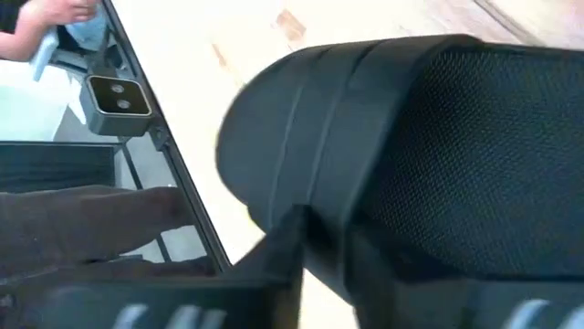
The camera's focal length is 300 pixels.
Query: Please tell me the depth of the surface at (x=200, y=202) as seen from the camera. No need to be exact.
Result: 25 centimetres.
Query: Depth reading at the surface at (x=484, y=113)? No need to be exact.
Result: 9 centimetres.
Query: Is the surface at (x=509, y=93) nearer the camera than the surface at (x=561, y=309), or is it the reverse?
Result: The surface at (x=561, y=309).
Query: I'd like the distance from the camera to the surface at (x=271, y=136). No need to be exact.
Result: 12 centimetres.
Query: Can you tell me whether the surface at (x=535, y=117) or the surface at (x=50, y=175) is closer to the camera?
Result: The surface at (x=535, y=117).
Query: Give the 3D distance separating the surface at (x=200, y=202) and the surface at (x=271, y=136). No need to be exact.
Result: 16 centimetres.
